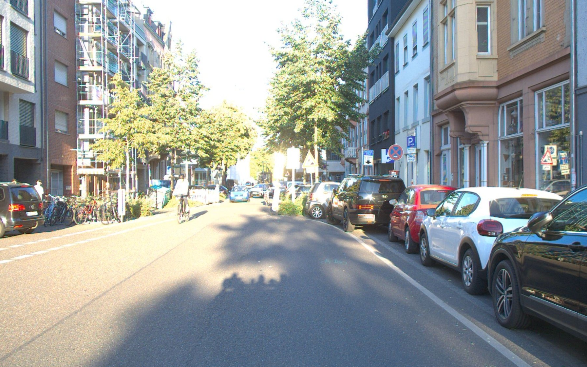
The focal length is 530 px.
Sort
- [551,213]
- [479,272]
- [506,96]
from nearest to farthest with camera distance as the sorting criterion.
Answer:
[551,213], [479,272], [506,96]

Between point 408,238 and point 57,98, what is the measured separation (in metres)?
25.7

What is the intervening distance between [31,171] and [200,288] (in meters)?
24.5

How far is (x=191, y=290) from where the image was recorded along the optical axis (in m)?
7.68

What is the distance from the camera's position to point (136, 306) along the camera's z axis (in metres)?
6.74

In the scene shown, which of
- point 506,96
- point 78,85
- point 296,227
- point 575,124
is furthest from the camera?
point 78,85

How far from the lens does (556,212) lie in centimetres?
504

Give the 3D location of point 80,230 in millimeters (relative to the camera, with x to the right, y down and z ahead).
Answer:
(-7510, 1593, 18699)

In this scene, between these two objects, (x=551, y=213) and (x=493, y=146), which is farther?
(x=493, y=146)

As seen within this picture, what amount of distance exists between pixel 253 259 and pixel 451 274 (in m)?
3.92

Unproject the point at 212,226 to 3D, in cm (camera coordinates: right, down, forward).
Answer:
(-286, 144, 1859)

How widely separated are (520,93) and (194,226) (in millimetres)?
11465

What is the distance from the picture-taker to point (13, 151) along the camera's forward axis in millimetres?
25705

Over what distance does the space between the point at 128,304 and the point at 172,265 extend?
10.3ft

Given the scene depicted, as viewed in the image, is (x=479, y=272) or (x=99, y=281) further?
(x=99, y=281)

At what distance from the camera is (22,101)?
87.7 ft

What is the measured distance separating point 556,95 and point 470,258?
1018 cm

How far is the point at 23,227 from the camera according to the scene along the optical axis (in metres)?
16.3

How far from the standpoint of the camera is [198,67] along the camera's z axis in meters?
37.7

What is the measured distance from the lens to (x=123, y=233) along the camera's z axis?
56.4ft

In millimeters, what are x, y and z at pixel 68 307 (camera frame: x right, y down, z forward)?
(-2819, 1479, 6640)

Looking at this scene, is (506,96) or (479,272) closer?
(479,272)

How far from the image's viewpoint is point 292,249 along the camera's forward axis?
40.7 feet
